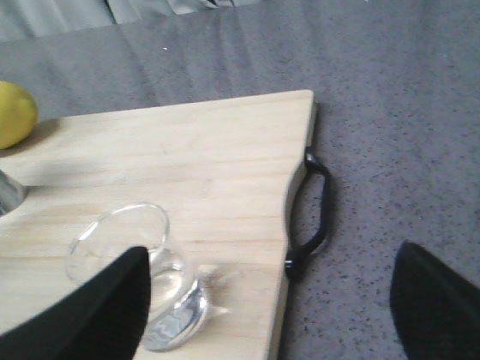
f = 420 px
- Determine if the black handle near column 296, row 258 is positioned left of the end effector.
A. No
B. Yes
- A
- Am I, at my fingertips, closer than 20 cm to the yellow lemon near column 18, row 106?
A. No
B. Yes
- A
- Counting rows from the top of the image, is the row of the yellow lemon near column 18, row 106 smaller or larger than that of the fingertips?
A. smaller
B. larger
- A
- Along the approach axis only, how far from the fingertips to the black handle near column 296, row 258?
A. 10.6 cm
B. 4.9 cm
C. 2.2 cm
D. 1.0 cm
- A
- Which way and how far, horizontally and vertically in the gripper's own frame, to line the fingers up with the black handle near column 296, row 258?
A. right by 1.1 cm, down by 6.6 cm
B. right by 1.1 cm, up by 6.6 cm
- A
